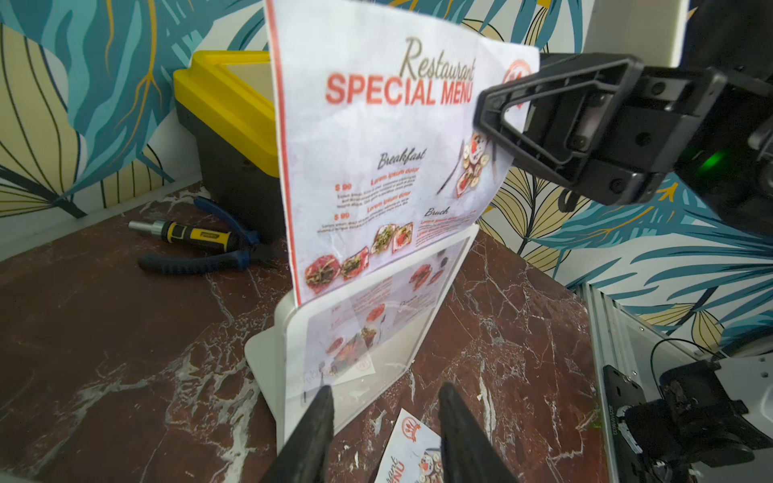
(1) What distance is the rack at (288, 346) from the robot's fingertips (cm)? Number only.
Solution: 5.8
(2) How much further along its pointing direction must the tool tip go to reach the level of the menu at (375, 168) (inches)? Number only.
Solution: 2.0
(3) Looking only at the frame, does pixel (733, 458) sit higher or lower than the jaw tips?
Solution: Lower.
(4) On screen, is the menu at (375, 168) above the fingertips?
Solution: Yes.
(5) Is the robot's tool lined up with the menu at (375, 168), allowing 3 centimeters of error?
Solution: No.
